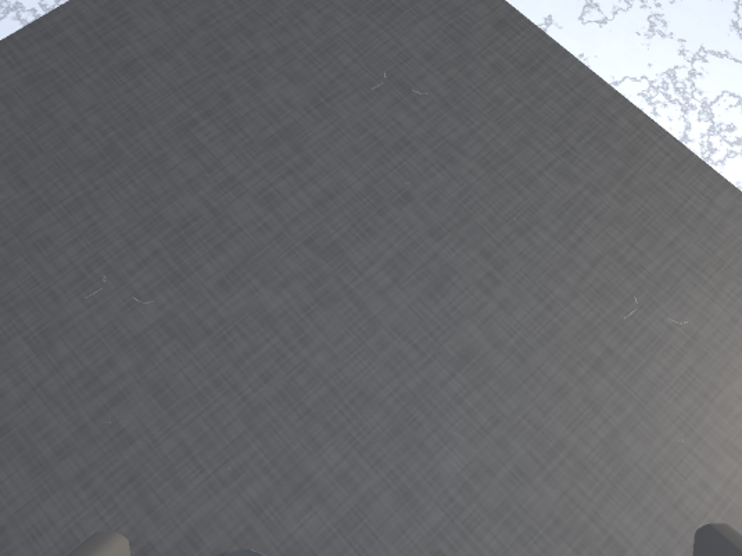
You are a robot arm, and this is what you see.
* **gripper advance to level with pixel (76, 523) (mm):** 109
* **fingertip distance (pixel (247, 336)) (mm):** 165
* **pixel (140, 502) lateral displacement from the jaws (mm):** 105 left
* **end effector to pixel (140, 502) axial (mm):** 114
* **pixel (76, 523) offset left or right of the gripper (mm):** 127 left
